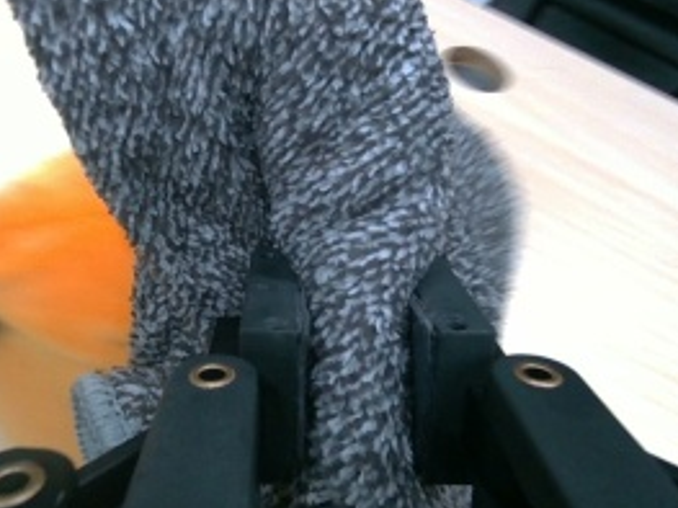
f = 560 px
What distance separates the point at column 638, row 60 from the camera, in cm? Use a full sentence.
Looking through the camera, the point at column 638, row 60 is about 145.0 cm away.
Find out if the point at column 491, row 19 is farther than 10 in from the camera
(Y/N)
Y
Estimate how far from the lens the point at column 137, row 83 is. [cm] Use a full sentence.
Seen from the camera, the point at column 137, row 83 lies at a depth of 8.2 cm.
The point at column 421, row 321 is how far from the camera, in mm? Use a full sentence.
Measured from the camera, the point at column 421, row 321 is 79 mm away.
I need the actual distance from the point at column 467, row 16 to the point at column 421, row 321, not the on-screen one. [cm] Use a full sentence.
The real-world distance between the point at column 467, row 16 and the point at column 421, row 321 is approximately 43.3 cm.
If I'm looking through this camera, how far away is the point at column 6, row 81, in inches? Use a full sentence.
Seen from the camera, the point at column 6, row 81 lies at a depth of 11.6 in.
